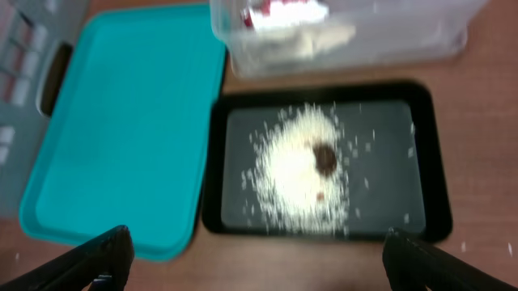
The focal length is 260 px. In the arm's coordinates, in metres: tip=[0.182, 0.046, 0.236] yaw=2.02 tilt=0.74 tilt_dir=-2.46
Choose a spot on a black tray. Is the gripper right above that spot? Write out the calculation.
Black tray: at (398, 205)
Going straight down, the gripper lands at: (298, 227)
Offset right in the image ≈ 0.118 m
Offset up in the image ≈ 0.026 m
Image right, in the arm's axes = (cos(yaw), sin(yaw)) = (cos(2.02), sin(2.02)) = (-0.434, 0.901)
Image up, in the arm's axes = (-sin(yaw), cos(yaw)) = (-0.901, -0.434)
Move = offset right · image right + offset up · image up = 0.118 · (-0.434, 0.901) + 0.026 · (-0.901, -0.434) = (-0.075, 0.095) m
New position = tip + move = (0.182, 0.046) + (-0.075, 0.095) = (0.107, 0.141) m
Distance to move = √((-0.075)² + 0.095²) = 0.121 m
Lined up (within 0.02 m)? 0.121 ≥ 0.02, so no
